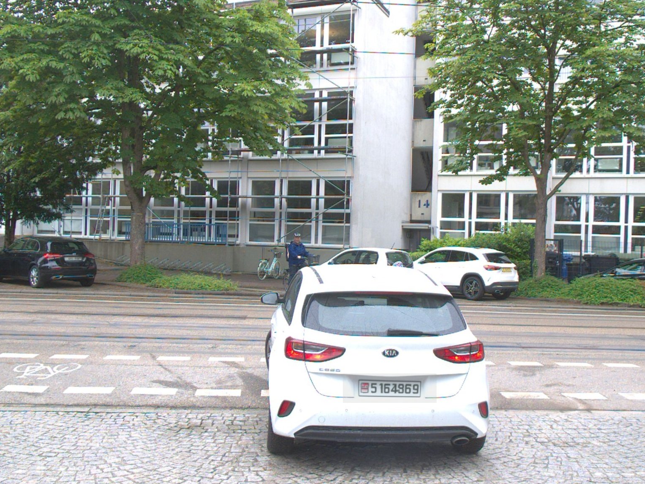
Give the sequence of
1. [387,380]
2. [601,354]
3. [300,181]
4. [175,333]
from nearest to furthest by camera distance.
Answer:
1. [387,380]
2. [601,354]
3. [175,333]
4. [300,181]

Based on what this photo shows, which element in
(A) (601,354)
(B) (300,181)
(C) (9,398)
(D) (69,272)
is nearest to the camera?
(C) (9,398)

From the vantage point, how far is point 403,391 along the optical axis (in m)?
5.00

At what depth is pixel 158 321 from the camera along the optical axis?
12.8 m

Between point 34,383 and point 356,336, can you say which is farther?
point 34,383

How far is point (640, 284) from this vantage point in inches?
816

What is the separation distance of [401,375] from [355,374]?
1.10 ft

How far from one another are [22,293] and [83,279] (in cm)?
226

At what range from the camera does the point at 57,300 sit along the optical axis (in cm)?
1646

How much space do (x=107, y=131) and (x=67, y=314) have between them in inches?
483

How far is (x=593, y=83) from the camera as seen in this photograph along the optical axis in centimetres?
2153

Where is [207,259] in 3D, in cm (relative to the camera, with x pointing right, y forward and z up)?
(-511, 3021, -73)

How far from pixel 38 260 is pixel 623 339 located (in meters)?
15.6

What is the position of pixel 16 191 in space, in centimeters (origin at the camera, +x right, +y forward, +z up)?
(-1115, 2484, 173)

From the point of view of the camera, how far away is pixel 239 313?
14577 millimetres

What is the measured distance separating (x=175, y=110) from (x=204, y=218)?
9.69 m

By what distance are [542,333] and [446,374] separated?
27.8 feet

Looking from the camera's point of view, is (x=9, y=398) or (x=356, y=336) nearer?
(x=356, y=336)

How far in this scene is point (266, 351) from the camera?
10.1m

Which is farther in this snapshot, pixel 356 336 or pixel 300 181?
pixel 300 181

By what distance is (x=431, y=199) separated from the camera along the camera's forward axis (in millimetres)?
35207

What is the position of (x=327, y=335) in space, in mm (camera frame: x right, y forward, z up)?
(41, 4978, -653)

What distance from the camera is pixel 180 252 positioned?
30729mm
